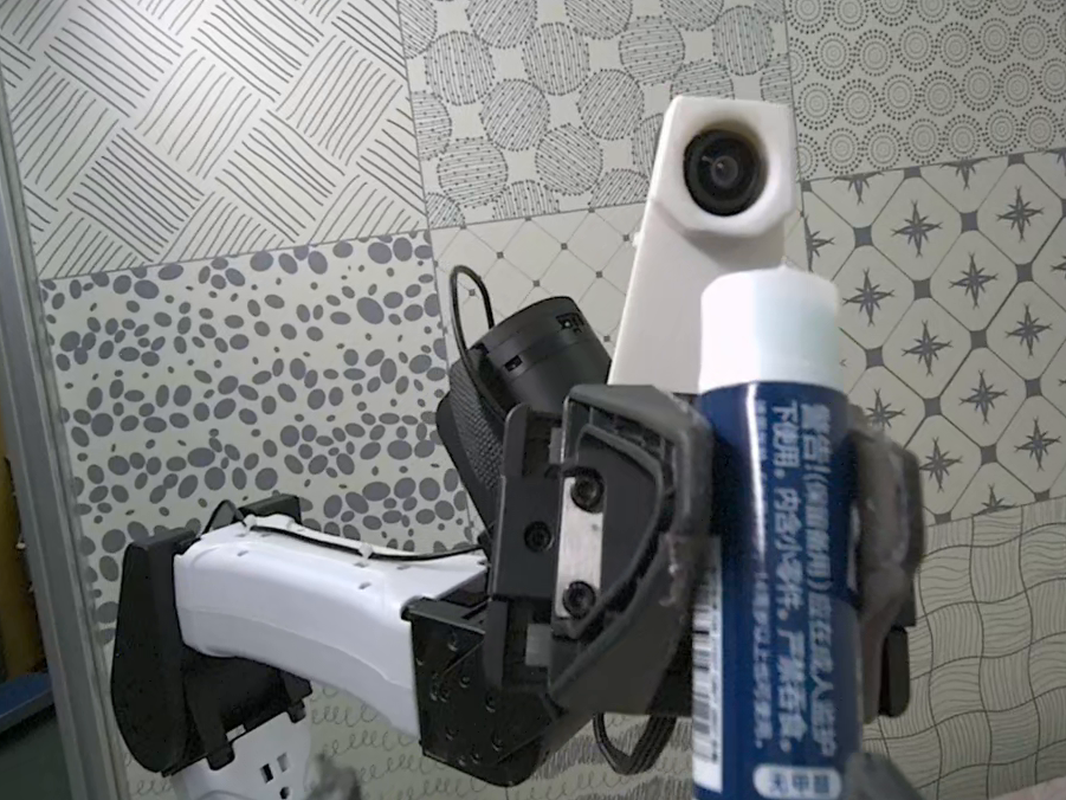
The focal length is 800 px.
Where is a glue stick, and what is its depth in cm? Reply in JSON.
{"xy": [776, 638], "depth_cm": 10.9}
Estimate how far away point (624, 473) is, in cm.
16.8
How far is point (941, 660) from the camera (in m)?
0.814
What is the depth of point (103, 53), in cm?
63.9
